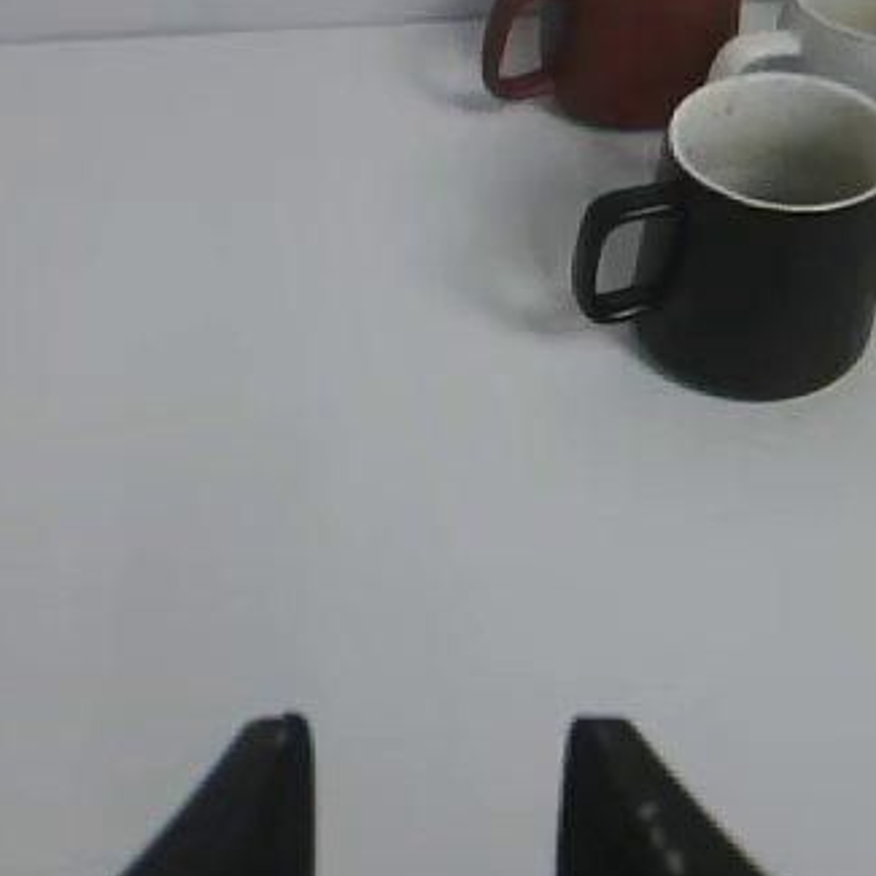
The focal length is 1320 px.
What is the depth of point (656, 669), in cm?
40.8
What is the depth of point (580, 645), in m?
0.415
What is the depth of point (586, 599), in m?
0.427
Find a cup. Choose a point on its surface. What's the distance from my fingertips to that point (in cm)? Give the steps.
Where the fingertips would meet: at (434, 850), depth ≈ 12.0 cm
Cup: at (766, 208), depth ≈ 43.5 cm
Forward = object depth - fingertip depth = 43.5 - 12.0 = 31.5 cm
Right of the fingertips ≈ 11.6 cm
Down from the fingertips ≈ -11.7 cm
Straight-line distance = √(forward² + right² + down²) = √(31.5² + 11.6² + (-11.7)²) = 35.5 cm
